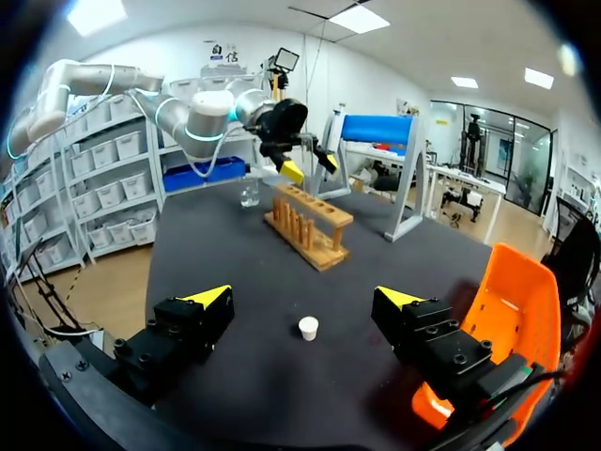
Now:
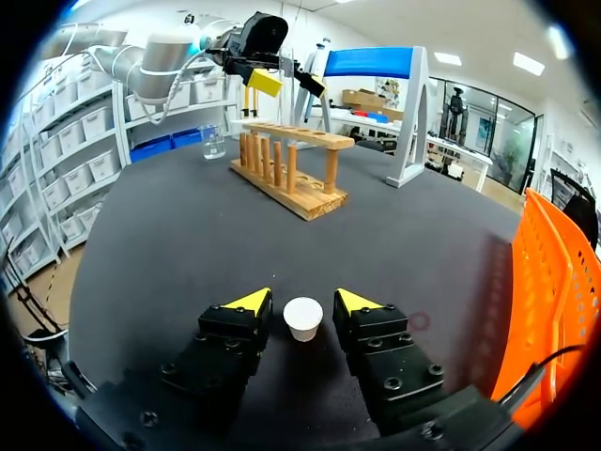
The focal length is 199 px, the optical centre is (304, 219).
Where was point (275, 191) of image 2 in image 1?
[298, 246]
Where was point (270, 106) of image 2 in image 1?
hidden
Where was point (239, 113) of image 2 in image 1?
hidden
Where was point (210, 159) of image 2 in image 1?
[247, 206]
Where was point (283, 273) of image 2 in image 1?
[300, 305]
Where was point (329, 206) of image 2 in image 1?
[335, 261]
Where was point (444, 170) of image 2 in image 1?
[463, 199]
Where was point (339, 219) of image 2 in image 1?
[340, 270]
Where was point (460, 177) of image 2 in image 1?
[479, 205]
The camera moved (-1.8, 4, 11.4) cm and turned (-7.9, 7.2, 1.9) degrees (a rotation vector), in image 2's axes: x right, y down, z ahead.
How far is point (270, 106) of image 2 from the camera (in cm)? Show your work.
Same point in image 1: hidden, so can't triangulate
Estimated depth ≈ 236.1 cm
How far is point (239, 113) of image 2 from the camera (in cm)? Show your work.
Same point in image 1: hidden, so can't triangulate
Estimated depth ≈ 166.6 cm
